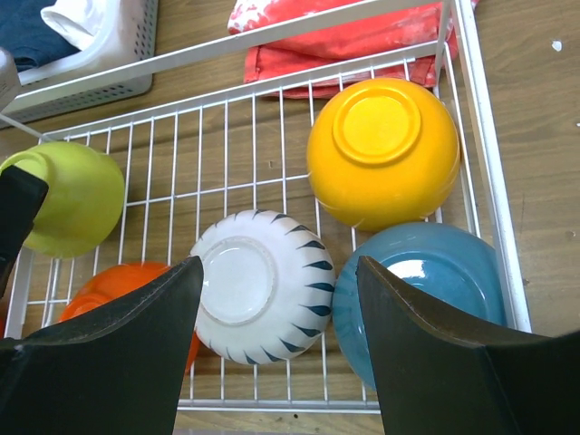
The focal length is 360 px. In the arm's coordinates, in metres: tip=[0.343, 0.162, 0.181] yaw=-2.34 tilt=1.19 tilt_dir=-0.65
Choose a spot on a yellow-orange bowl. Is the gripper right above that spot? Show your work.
Yellow-orange bowl: at (383, 144)
Going straight down, the gripper lands at: (322, 287)
Error right in the image ≈ 0.047 m
Error up in the image ≈ 0.080 m
Image right, in the arm's axes = (cos(yaw), sin(yaw)) = (cos(-2.34), sin(-2.34)) = (-0.696, -0.718)
Image up, in the arm's axes = (-sin(yaw), cos(yaw)) = (0.718, -0.696)
Move = error right · image right + error up · image up = 0.047 · (-0.696, -0.718) + 0.080 · (0.718, -0.696) = (0.025, -0.089) m
New position = tip + move = (0.343, 0.162) + (0.025, -0.089) = (0.368, 0.073) m
Distance to move = √(0.025² + (-0.089)²) = 0.092 m
Lined up (within 0.02 m)? 0.092 ≥ 0.02, so no
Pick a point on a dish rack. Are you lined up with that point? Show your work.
Dish rack: at (206, 158)
Going straight down, the gripper lands at: (322, 287)
Error right in the image ≈ -0.135 m
Error up in the image ≈ 0.146 m
Image right, in the arm's axes = (cos(yaw), sin(yaw)) = (cos(-2.34), sin(-2.34)) = (-0.696, -0.718)
Image up, in the arm's axes = (-sin(yaw), cos(yaw)) = (0.718, -0.696)
Move = error right · image right + error up · image up = -0.135 · (-0.696, -0.718) + 0.146 · (0.718, -0.696) = (0.199, -0.005) m
New position = tip + move = (0.343, 0.162) + (0.199, -0.005) = (0.542, 0.157) m
Distance to move = √(0.199² + (-0.005)²) = 0.199 m
Lined up (within 0.02 m)? 0.199 ≥ 0.02, so no
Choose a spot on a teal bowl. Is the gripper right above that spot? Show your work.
Teal bowl: at (438, 257)
Going straight down, the gripper lands at: (322, 287)
Error right in the image ≈ 0.069 m
Error up in the image ≈ 0.011 m
Image right, in the arm's axes = (cos(yaw), sin(yaw)) = (cos(-2.34), sin(-2.34)) = (-0.696, -0.718)
Image up, in the arm's axes = (-sin(yaw), cos(yaw)) = (0.718, -0.696)
Move = error right · image right + error up · image up = 0.069 · (-0.696, -0.718) + 0.011 · (0.718, -0.696) = (-0.040, -0.057) m
New position = tip + move = (0.343, 0.162) + (-0.040, -0.057) = (0.303, 0.105) m
Distance to move = √((-0.040)² + (-0.057)²) = 0.070 m
Lined up (within 0.02 m)? 0.070 ≥ 0.02, so no
